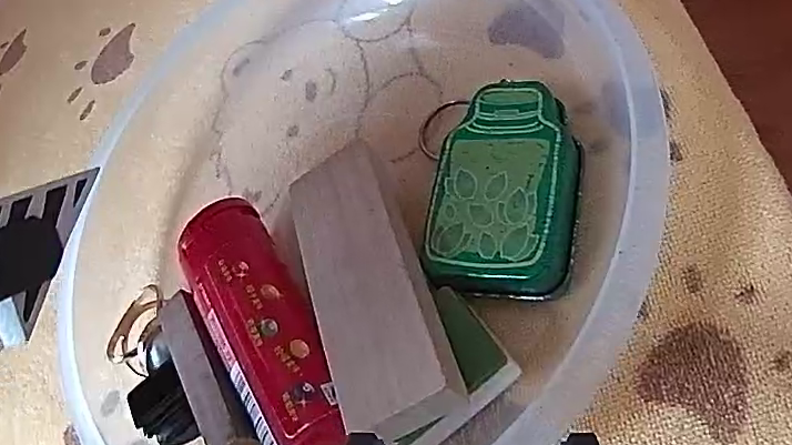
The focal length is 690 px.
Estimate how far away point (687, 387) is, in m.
0.174
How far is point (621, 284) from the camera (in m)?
0.156
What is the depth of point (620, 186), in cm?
20.0
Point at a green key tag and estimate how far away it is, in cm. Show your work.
Pixel: (513, 162)
Opposite edges: (435, 179), (577, 195)
Apparent size = sqrt((577 - 435)**2 + (195 - 179)**2) = 143 px
Physical size ~ 4.2 cm
Depth = focal length * physical size / apparent size = 690 * 4.2 / 143 = 20.3 cm
